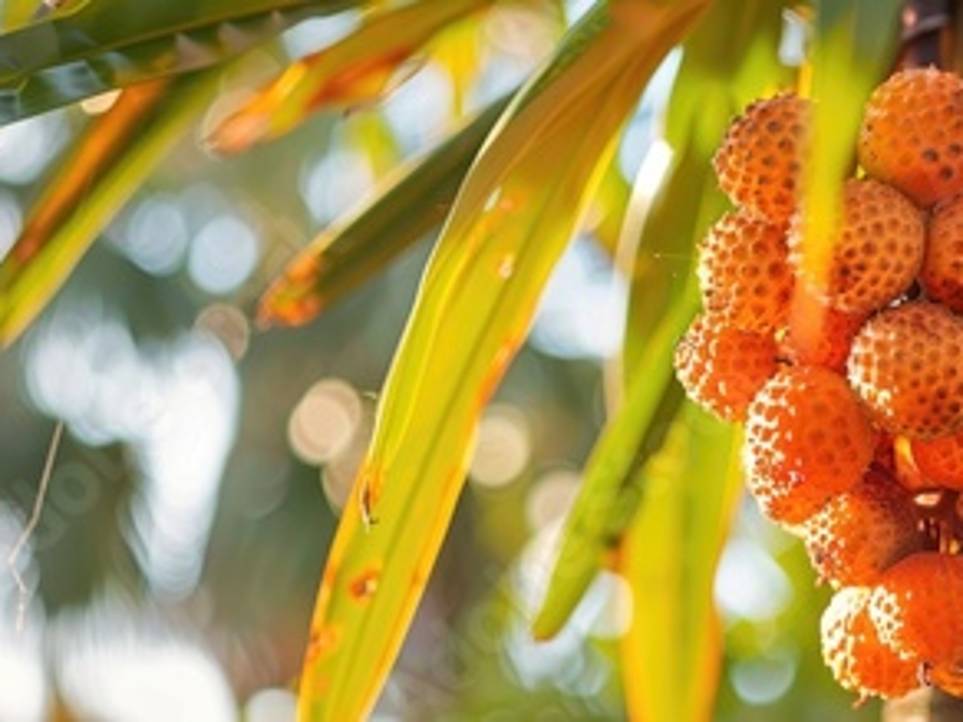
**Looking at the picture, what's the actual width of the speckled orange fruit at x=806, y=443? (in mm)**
30 millimetres

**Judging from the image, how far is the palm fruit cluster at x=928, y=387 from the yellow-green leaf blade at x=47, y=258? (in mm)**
275 millimetres

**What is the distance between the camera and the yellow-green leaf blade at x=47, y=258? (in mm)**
845 millimetres

